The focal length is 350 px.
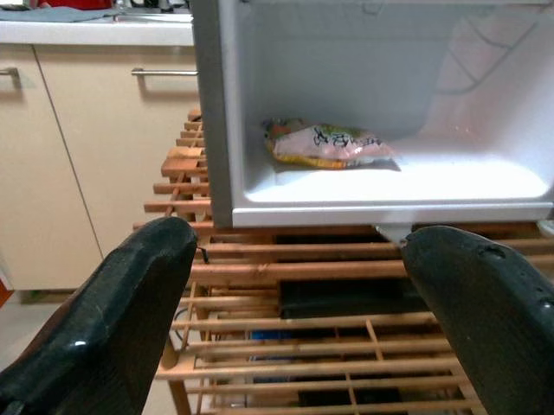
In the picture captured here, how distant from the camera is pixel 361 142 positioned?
0.447 meters

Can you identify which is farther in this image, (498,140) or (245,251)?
(498,140)

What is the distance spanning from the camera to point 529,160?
1.403 ft

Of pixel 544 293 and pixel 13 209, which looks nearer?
pixel 544 293

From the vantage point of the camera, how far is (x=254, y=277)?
35.3cm

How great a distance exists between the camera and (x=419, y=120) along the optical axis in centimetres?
55.7

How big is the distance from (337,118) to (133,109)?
46.9 cm

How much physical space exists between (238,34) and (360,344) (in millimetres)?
416

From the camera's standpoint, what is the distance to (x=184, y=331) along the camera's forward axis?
51.4cm

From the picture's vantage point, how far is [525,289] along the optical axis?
0.063 meters

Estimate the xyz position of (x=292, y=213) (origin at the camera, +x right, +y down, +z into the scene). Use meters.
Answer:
(0.017, 0.010, 0.389)

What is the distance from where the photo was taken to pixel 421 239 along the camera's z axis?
0.096 m

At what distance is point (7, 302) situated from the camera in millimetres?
1100

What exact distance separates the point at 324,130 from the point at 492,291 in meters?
0.395

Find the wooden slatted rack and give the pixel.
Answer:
(286, 328)

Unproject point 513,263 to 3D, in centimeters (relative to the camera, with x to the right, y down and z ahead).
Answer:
(4.7, 1.2, 6.9)

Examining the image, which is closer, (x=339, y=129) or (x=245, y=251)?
(x=245, y=251)

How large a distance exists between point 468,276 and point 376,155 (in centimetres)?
37.6
